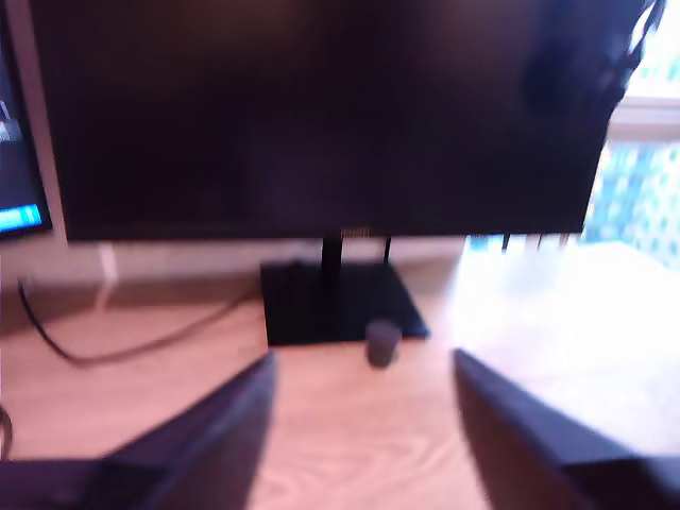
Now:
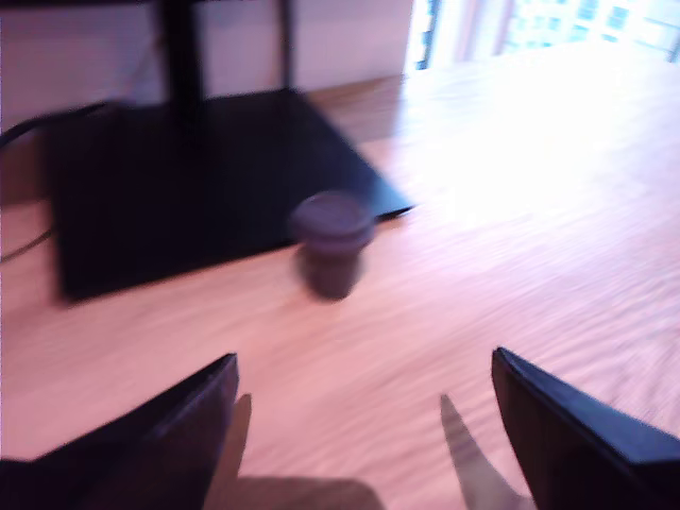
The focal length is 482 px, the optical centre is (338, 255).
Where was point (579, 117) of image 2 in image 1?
[562, 300]
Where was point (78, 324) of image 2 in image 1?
[271, 356]
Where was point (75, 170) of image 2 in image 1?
[273, 289]
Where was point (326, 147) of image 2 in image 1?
[396, 295]
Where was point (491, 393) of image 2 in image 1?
[434, 418]
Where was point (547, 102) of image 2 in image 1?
[547, 287]
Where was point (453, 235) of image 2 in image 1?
[447, 352]
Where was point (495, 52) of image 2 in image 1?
hidden
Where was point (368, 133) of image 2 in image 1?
[422, 290]
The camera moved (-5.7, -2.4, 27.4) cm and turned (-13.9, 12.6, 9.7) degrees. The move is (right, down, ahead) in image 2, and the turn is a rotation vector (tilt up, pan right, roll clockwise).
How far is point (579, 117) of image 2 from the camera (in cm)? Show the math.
Same point in image 1: (562, 300)
Lens distortion: small
With the camera's turn undone = (562, 300) rotated by (13.9, -12.6, -9.7) degrees = (440, 156)
Shift in x = 440 - 579 = -139 px
Pixels from centre = 440 - 338 = 102 px
Depth = (focal length * move right - pixels from centre * move ahead) / shift = (482 * (-5.7) - 102 * 27.4) / (-139) = (-2747.4 - 2794.8) / (-139) = -5542.2 / (-139) = 39.9 cm
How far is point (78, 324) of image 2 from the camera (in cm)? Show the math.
Same point in image 1: (271, 356)
Lens distortion: small
With the camera's turn undone = (271, 356) rotated by (13.9, -12.6, -9.7) degrees = (170, 259)
Shift in x = 170 - 78 = 92 px
Pixels from centre = 170 - 338 = -168 px
Depth = (focal length * move right - pixels from centre * move ahead) / shift = (482 * (-5.7) - (-168) * 27.4) / 92 = (-2747.4 - (-4603.2)) / 92 = 1855.8 / 92 = 20.2 cm
